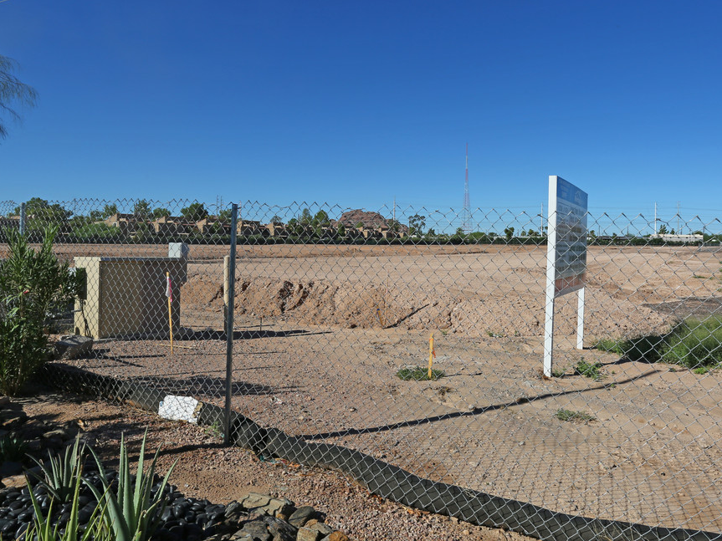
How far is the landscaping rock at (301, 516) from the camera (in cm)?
303.3
